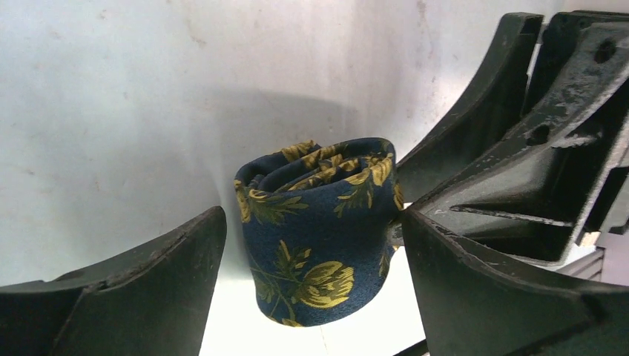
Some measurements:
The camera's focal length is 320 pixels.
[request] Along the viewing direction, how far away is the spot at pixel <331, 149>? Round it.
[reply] ~17 cm.
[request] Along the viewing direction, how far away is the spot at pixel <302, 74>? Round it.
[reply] ~18 cm.
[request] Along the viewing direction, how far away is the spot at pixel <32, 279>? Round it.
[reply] ~12 cm.
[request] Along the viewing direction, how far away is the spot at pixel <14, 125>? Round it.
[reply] ~11 cm.
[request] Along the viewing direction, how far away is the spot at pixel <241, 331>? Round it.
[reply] ~17 cm.
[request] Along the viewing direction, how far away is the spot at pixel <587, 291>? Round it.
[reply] ~5 cm.
